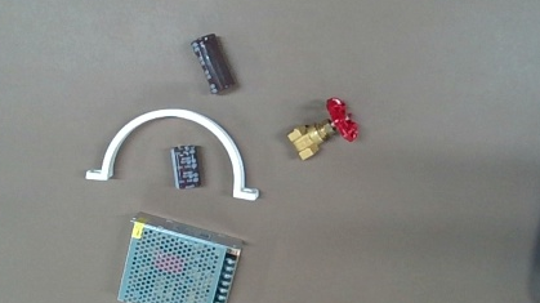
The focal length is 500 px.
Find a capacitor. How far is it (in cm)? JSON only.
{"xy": [214, 62], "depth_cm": 54.8}
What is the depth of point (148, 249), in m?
0.573
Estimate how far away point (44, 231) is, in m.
0.610
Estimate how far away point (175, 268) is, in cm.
57.9
